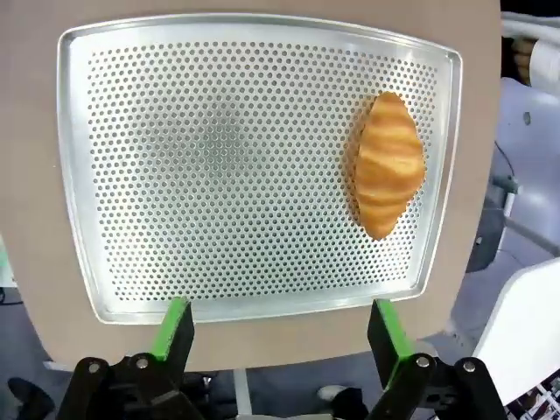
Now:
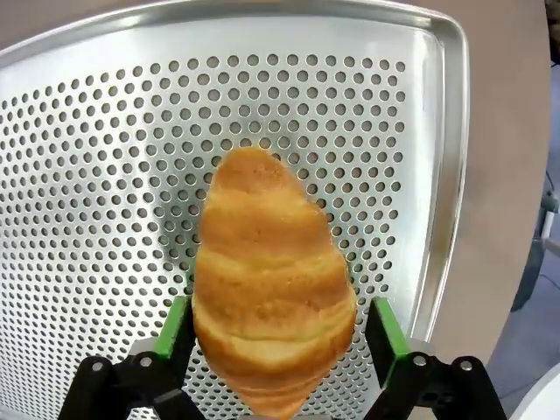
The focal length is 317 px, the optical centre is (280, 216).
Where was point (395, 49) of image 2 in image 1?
[434, 62]
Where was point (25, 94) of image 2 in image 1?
[271, 43]
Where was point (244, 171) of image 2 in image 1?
[391, 100]
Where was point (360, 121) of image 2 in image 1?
[420, 90]
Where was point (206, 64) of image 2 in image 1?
[367, 56]
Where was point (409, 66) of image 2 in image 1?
[438, 71]
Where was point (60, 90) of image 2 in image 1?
[295, 48]
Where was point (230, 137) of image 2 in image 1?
[373, 89]
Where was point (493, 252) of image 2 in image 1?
[471, 161]
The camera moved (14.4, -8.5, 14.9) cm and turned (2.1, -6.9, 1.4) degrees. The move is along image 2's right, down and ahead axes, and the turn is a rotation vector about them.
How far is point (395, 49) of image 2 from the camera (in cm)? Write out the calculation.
Match in image 1: (434, 62)
Lens distortion: too large to triangulate
Depth by eye: about 12.1 cm
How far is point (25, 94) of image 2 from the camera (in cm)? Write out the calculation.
Match in image 1: (271, 43)
Lens distortion: too large to triangulate
Depth by eye: about 11.0 cm
